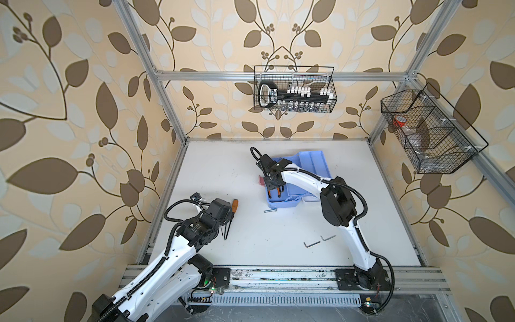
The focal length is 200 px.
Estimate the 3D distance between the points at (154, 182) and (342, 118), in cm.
106.5
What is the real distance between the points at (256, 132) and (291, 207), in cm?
51.6
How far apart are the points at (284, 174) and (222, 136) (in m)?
0.684
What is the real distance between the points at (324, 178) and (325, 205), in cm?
8.7
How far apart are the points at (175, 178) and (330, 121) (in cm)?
94.4
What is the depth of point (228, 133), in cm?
123.1
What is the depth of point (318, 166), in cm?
95.8
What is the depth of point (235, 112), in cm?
109.9
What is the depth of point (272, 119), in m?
1.151
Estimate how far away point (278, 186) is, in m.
0.893
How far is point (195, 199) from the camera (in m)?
0.687
